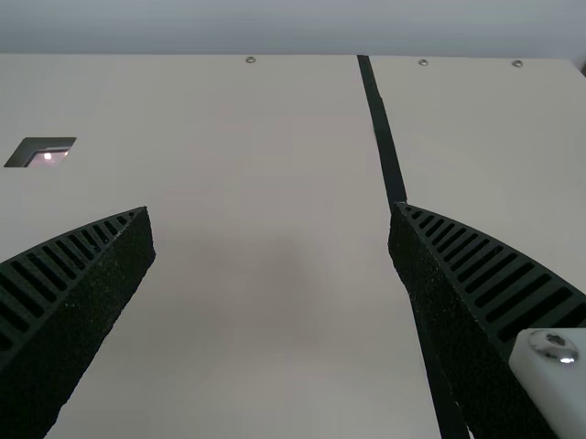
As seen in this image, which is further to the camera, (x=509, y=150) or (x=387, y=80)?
(x=387, y=80)

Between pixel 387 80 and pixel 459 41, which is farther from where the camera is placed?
pixel 459 41

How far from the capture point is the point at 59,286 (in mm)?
80

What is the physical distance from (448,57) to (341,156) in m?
0.289

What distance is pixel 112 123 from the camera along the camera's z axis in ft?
1.438

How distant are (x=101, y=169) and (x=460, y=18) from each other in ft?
1.829

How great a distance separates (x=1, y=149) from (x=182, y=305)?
1.018 feet

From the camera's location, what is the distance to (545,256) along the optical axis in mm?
321

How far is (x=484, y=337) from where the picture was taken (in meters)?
0.068

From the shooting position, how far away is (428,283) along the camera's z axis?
9.3 cm

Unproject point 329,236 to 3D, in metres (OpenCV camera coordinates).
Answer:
(0.033, 0.016, 0.333)

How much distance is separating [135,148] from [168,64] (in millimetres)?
187

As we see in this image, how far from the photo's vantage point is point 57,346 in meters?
0.074

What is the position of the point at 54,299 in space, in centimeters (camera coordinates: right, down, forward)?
(-5.1, 1.7, 7.6)

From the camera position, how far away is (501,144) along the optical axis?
16.26 inches

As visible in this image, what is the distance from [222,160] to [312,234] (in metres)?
0.139

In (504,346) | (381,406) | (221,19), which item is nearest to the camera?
(504,346)

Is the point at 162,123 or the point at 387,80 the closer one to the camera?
the point at 162,123

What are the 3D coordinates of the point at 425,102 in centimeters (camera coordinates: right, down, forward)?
(17.0, -15.1, 46.2)

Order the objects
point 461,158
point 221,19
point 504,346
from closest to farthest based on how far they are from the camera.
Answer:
point 504,346 < point 461,158 < point 221,19

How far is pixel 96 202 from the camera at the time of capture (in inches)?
14.11

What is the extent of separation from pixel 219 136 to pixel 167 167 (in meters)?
0.072

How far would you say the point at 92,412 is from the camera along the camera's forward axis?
0.242 metres
